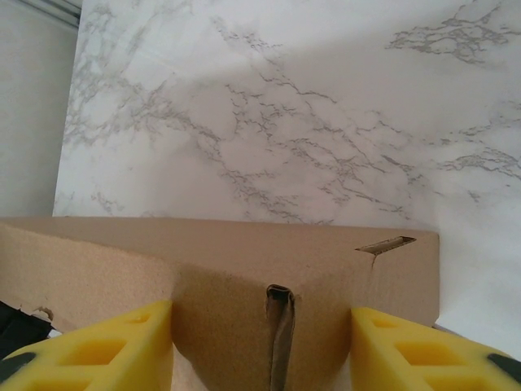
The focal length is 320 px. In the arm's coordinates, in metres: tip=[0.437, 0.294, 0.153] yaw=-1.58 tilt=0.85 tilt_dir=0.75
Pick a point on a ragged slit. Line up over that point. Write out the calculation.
Ragged slit: pixel (281, 301)
Spot straight below the gripper: (262, 321)
Offset right in the picture ≈ 0.017 m
Offset up in the picture ≈ 0.010 m
Picture right, in the arm's axes = (cos(yaw), sin(yaw)) = (cos(-1.58), sin(-1.58)) = (-0.009, -1.000)
Picture up, in the arm's axes = (-sin(yaw), cos(yaw)) = (1.000, -0.009)
Move = offset right × picture right + offset up × picture up = 0.017 × (-0.009, -1.000) + 0.010 × (1.000, -0.009) = (0.010, -0.017) m
Target = tip + move = (0.437, 0.294) + (0.010, -0.017) = (0.447, 0.277) m
Distance to move = √(0.010² + (-0.017)²) = 0.01972 m
Lined up before moving (within 0.02 m)? 0.01972 < 0.02, so yes
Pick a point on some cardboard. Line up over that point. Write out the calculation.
Cardboard: pixel (263, 293)
Spot straight below the gripper: (262, 321)
Offset right in the picture ≈ 0.014 m
Offset up in the picture ≈ 0.011 m
Picture right, in the arm's axes = (cos(yaw), sin(yaw)) = (cos(-1.58), sin(-1.58)) = (-0.009, -1.000)
Picture up, in the arm's axes = (-sin(yaw), cos(yaw)) = (1.000, -0.009)
Move = offset right × picture right + offset up × picture up = 0.014 × (-0.009, -1.000) + 0.011 × (1.000, -0.009) = (0.011, -0.014) m
Target = tip + move = (0.437, 0.294) + (0.011, -0.014) = (0.448, 0.280) m
Distance to move = √(0.011² + (-0.014)²) = 0.018 m
Lined up before moving (within 0.02 m)? 0.018 < 0.02, so yes
